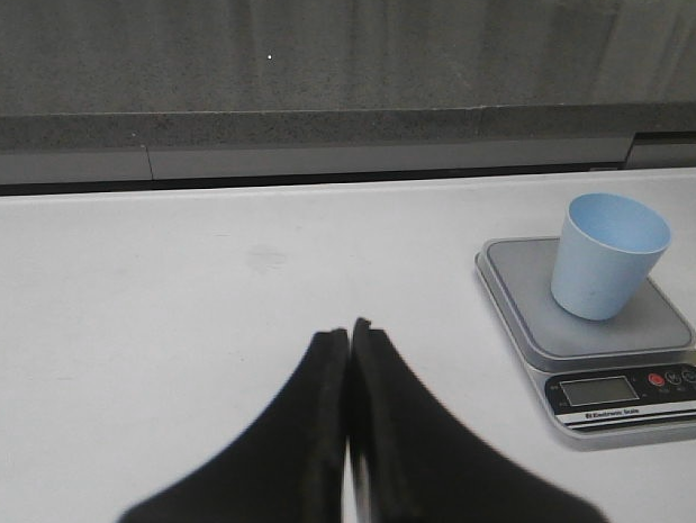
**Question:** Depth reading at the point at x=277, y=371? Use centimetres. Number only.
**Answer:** 44.3

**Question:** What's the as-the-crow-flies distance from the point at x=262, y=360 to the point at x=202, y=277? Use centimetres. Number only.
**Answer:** 11.8

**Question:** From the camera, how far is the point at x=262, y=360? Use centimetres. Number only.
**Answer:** 45.1

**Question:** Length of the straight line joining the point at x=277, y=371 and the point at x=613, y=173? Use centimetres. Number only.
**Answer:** 51.3

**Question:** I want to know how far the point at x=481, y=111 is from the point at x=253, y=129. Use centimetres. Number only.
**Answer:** 25.5

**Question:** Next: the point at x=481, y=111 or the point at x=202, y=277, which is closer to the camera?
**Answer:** point at x=202, y=277

